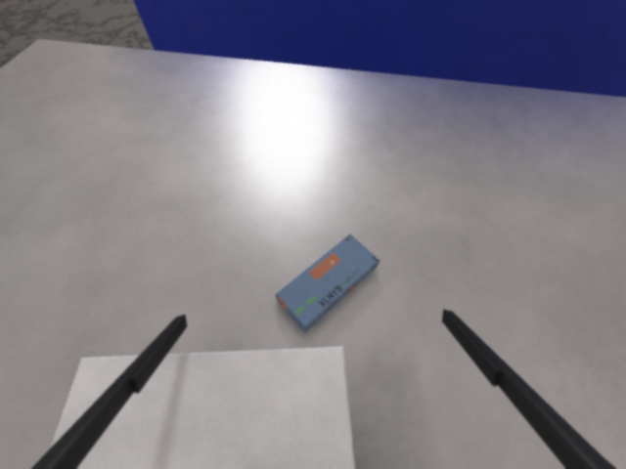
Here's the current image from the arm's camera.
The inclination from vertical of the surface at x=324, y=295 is 90 degrees.
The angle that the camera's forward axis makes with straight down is 31 degrees.
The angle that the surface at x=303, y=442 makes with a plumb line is 90 degrees.
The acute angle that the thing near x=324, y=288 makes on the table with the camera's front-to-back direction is 45 degrees.
